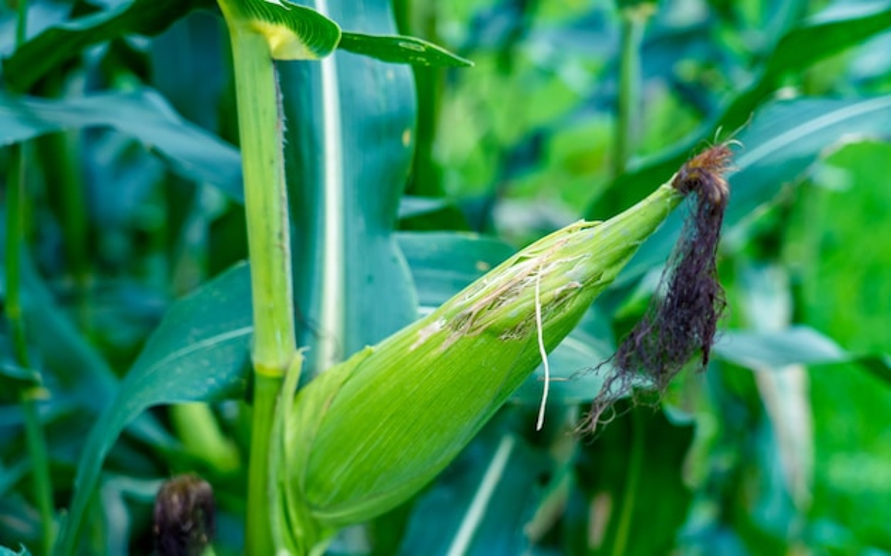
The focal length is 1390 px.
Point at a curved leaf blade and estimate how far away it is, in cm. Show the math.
Position in the image: (400, 50)
Endpoints: (340, 40), (473, 63)
Apparent size = sqrt((473 - 340)^2 + (63 - 40)^2) = 135 px
Physical size: about 6.5 cm
Distance from the camera = focal length * physical size / apparent size = 1390 * 6.5 / 135 = 66.9 cm
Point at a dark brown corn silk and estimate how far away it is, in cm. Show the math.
Position in the image: (676, 292)
Endpoints: (591, 428), (728, 144)
Apparent size = sqrt((728 - 591)^2 + (428 - 144)^2) = 315 px
Physical size: about 15.0 cm
Distance from the camera = focal length * physical size / apparent size = 1390 * 15.0 / 315 = 66.2 cm
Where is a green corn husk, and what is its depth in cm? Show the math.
Position in the image: (446, 373)
Endpoints: (289, 504), (671, 188)
Apparent size = sqrt((671 - 289)^2 + (504 - 188)^2) = 496 px
Physical size: about 23.9 cm
Distance from the camera = focal length * physical size / apparent size = 1390 * 23.9 / 496 = 67.0 cm
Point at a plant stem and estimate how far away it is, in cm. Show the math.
Position in the image: (265, 204)
Endpoints: (248, 30), (279, 377)
Apparent size = sqrt((279 - 248)^2 + (377 - 30)^2) = 348 px
Physical size: about 17.1 cm
Distance from the camera = focal length * physical size / apparent size = 1390 * 17.1 / 348 = 68.3 cm
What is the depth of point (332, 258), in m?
0.781
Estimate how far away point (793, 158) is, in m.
0.847
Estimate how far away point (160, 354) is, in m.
0.781
